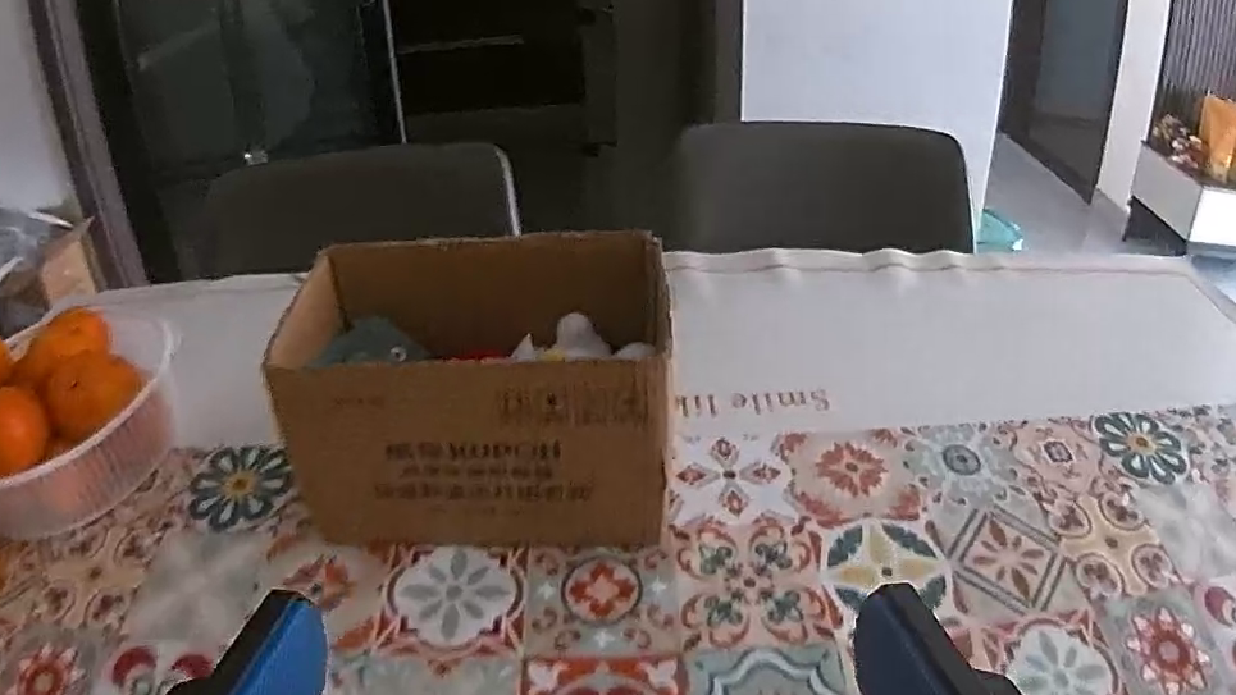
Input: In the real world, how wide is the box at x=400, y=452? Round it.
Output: 9 in
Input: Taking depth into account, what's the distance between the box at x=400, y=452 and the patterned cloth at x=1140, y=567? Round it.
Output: 20 in
